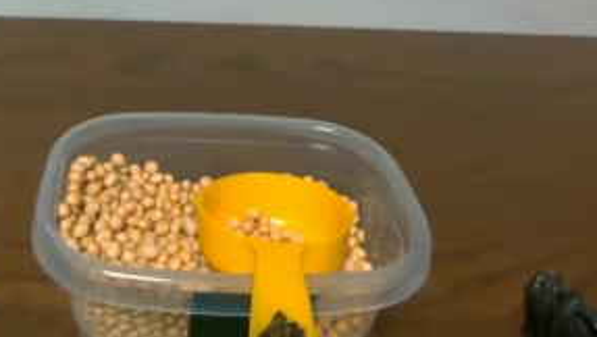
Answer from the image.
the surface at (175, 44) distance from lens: 56.9 cm.
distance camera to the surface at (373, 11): 64.8 cm.
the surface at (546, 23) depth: 69.7 cm.
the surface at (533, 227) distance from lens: 43.4 cm.
